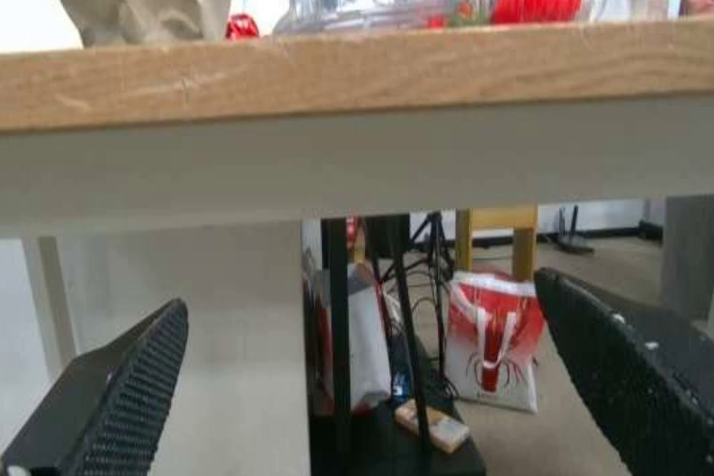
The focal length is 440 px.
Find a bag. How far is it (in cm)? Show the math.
Location: (494, 313)
Edges: (447, 337), (536, 344)
Size in pixels = sqrt((536 - 447)^2 + (344 - 337)^2) = 89 px
Physical size ≈ 26.1 cm
Depth = focal length * physical size / size in pixels = 440 * 26.1 / 89 = 129.0 cm
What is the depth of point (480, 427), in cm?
131.0
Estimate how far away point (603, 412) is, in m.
0.092
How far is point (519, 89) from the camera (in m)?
0.161
